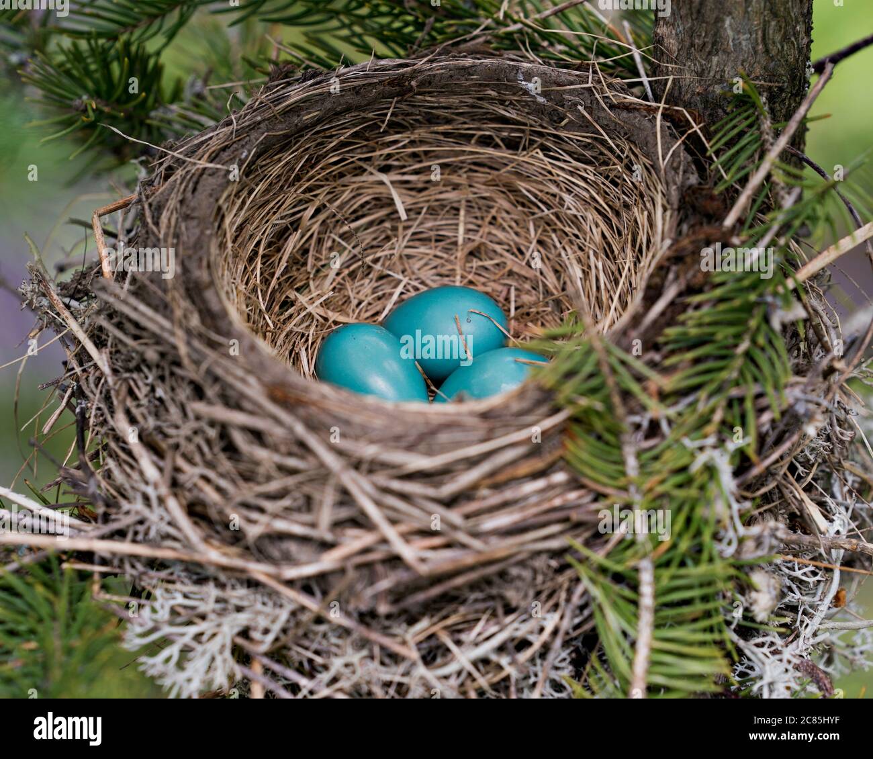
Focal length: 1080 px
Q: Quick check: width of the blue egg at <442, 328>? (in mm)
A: 21 millimeters
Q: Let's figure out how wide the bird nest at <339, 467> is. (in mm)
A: 130 millimeters
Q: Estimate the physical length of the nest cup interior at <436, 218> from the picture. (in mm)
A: 105 millimeters
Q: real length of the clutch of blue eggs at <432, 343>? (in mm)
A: 53 millimeters
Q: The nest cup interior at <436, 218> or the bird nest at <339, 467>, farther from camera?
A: the nest cup interior
